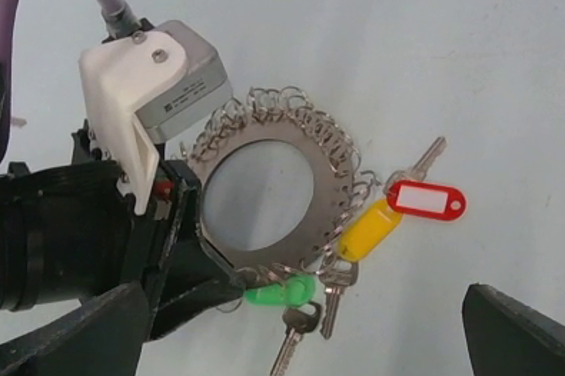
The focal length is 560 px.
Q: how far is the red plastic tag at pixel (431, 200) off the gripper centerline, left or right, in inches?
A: 3.0 in to the right.
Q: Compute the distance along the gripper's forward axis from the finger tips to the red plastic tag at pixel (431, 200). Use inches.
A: Still 5.9 in.
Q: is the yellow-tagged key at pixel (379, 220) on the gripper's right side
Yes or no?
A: Yes.
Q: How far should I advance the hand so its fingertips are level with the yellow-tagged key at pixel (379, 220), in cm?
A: 14.4 cm or so.
